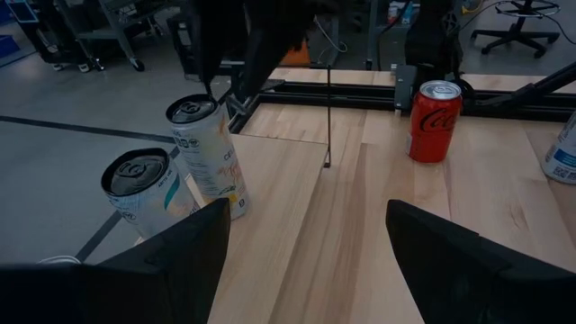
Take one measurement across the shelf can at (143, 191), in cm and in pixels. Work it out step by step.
Real span ≈ 5.5 cm
Opposite edges: (114, 208), (178, 172)
Span in the image = sqrt((178 - 114)^2 + (208 - 172)^2) = 73 px
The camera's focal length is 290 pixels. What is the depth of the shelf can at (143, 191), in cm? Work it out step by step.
Distance = focal length * real span / span in the image = 290 * 5.5 / 73 = 21.8 cm
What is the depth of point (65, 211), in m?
1.750
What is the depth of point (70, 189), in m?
1.901
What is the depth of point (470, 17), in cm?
328.0
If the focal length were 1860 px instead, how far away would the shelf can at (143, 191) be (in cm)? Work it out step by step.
Distance = focal length * real span / span in the image = 1860 * 5.5 / 73 = 140.1 cm
